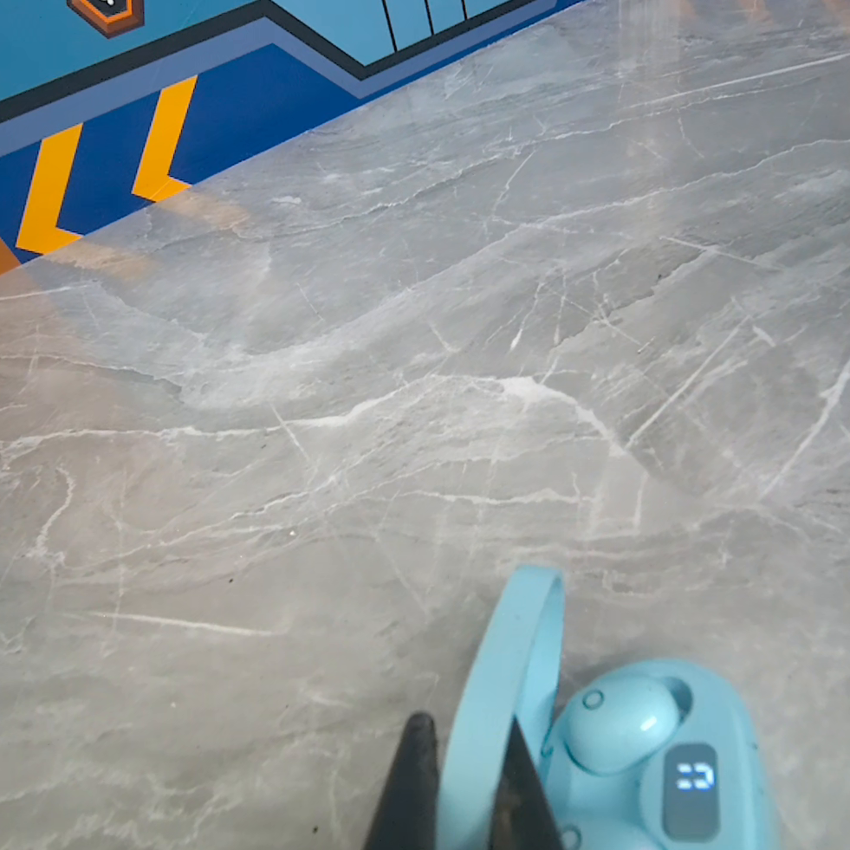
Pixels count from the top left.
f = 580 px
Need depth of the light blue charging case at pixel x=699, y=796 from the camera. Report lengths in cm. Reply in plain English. Seen from the camera, the light blue charging case at pixel x=699, y=796 lies at a depth of 9.1 cm.
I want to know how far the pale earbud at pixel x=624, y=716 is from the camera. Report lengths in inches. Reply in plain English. The distance from the camera to the pale earbud at pixel x=624, y=716 is 4.0 in.
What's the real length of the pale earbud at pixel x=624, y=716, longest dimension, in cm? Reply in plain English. The longest visible dimension of the pale earbud at pixel x=624, y=716 is 2.0 cm.
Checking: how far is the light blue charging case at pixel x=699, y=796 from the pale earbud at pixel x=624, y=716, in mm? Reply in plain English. The light blue charging case at pixel x=699, y=796 and the pale earbud at pixel x=624, y=716 are 16 mm apart.
